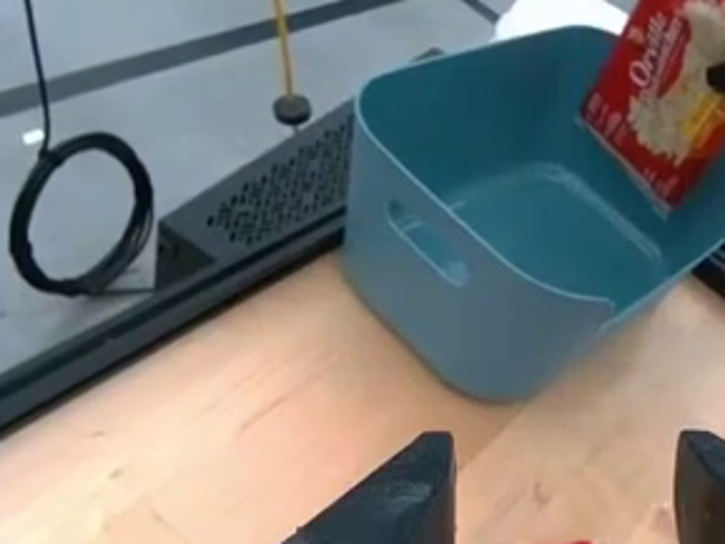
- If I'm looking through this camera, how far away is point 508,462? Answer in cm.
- Depth: 44.3 centimetres.
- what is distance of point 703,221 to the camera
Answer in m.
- About 0.561 metres.
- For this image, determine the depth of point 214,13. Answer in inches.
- The depth is 84.3 inches.
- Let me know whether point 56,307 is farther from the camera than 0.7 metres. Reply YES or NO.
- YES
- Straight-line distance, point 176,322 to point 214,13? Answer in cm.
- The distance is about 183.5 centimetres.
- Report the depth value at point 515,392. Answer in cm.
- I'd estimate 44.8 centimetres.
